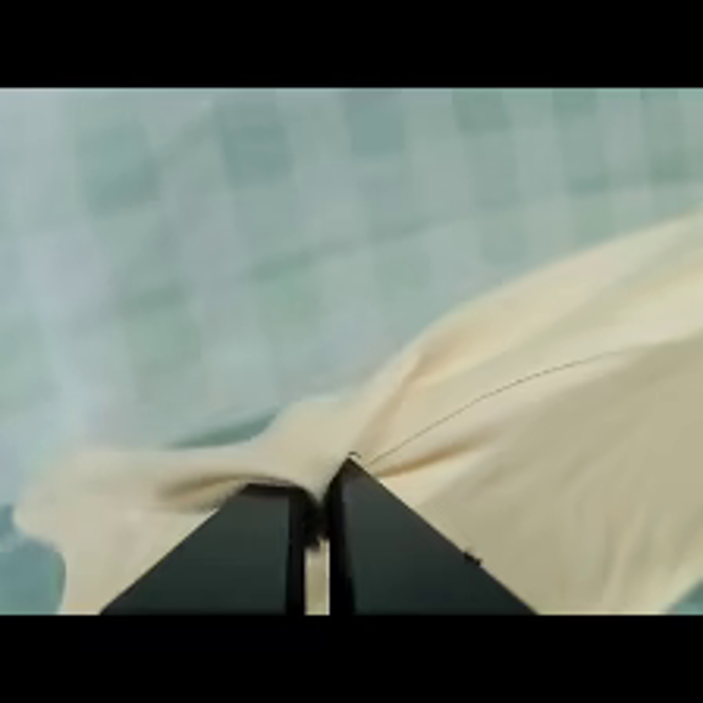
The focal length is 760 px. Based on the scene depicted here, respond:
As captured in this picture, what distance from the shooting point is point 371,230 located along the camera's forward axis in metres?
0.452

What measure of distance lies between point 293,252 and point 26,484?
0.190m

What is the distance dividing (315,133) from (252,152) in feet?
0.132

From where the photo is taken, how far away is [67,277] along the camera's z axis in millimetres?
384

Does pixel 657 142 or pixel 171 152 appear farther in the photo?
pixel 657 142

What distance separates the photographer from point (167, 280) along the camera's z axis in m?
0.405

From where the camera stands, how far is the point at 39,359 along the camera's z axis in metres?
0.381

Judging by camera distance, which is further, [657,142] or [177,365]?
[657,142]

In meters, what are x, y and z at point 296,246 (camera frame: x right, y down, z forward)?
(-0.018, -0.067, 0.433)

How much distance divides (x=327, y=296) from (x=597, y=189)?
0.217 meters

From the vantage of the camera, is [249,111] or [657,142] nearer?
[249,111]

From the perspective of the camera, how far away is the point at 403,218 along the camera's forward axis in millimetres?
460

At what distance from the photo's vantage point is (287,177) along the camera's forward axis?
428mm

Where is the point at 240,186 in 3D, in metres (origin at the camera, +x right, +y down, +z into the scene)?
(-0.048, -0.098, 0.417)

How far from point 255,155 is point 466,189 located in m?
0.140

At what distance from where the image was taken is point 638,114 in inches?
20.84

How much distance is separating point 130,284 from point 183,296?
0.029m

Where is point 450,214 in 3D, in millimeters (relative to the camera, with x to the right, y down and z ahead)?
(77, -93, 473)

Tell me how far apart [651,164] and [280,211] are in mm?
285

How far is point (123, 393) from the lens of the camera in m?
0.399

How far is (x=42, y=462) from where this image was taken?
384 millimetres
